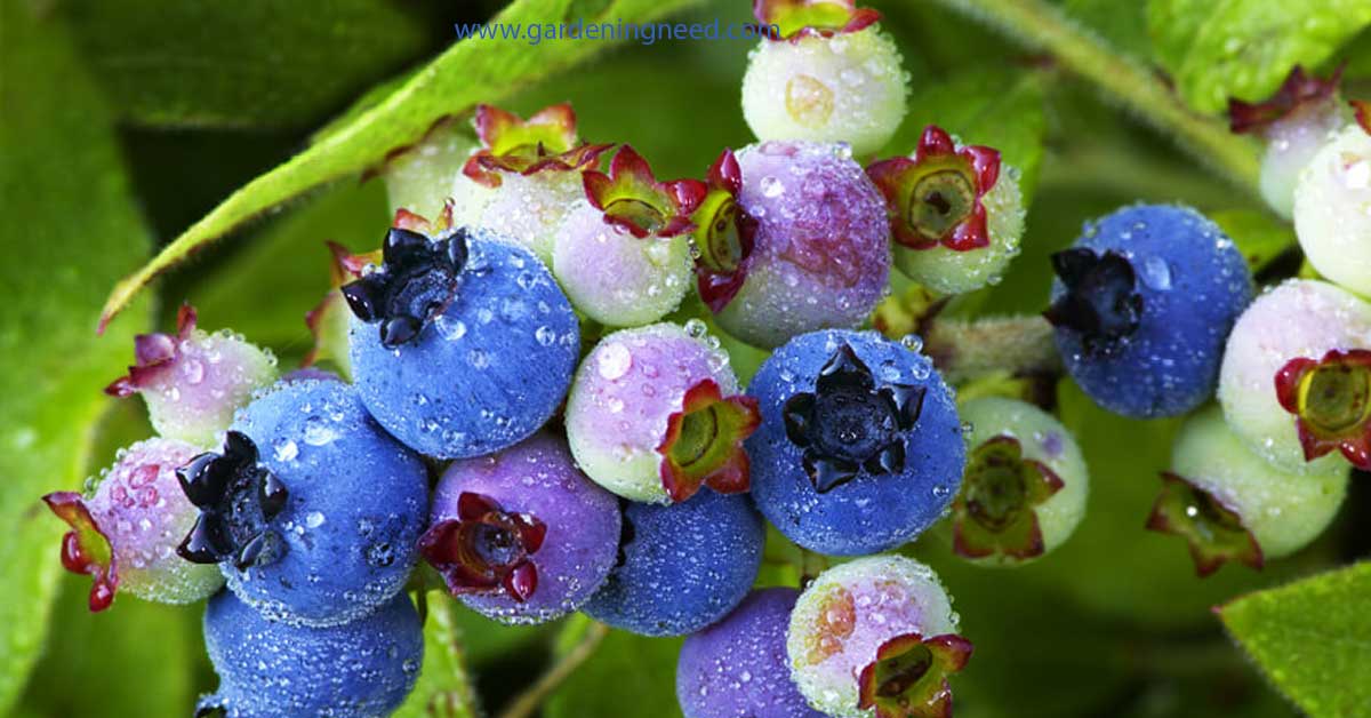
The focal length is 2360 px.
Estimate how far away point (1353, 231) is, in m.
0.128
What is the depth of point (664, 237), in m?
0.119
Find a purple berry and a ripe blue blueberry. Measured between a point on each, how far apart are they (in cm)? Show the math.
Purple berry: at (803, 244), depth ≈ 12.3 cm
Ripe blue blueberry: at (307, 507), depth ≈ 11.5 cm
Offset across the image ≈ 2.8 cm
Depth offset = 12.3 - 11.5 = 0.8 cm
Distance = √(offset across the image² + depth offset²) = √(2.8² + 0.8²) = 2.9 cm
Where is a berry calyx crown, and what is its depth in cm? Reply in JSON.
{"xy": [722, 234], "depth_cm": 12.5}
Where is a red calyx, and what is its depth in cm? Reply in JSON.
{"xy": [938, 192], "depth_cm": 12.9}
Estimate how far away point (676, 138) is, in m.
0.190
